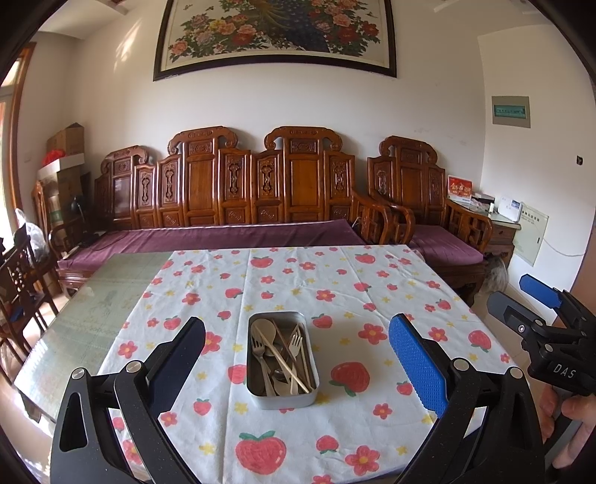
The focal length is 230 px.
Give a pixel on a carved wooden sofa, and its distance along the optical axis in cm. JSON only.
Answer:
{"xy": [238, 194], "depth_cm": 143.8}

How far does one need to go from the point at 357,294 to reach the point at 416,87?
170.4 cm

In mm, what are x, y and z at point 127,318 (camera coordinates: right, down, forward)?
(-475, 183, 490)

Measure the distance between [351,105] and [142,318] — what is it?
166.6 centimetres

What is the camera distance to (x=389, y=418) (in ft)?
0.989

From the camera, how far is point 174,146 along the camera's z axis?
1.306 meters

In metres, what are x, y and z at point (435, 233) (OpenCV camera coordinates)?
(0.929, -0.131, 1.339)

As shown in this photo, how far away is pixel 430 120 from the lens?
4.474 ft

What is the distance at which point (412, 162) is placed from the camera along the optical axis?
1457 mm

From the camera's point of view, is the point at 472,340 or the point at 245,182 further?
the point at 245,182

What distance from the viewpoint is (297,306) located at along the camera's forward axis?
59.1 centimetres

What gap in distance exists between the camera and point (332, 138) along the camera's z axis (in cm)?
138.0

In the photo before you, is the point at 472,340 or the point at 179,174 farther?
the point at 179,174

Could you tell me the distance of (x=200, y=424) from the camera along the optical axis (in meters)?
0.283

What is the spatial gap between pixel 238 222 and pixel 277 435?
135.1 cm

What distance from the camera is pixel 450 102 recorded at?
50.67 inches

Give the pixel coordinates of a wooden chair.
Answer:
(22, 283)

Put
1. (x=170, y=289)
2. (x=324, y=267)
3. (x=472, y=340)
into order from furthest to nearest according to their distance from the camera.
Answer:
(x=324, y=267)
(x=170, y=289)
(x=472, y=340)

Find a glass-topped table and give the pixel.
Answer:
[93,309]

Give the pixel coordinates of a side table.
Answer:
(499, 223)

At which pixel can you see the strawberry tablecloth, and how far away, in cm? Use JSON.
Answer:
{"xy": [335, 283], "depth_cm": 68.8}

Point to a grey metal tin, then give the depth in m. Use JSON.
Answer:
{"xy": [282, 397], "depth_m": 0.307}

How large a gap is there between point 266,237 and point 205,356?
89.6cm
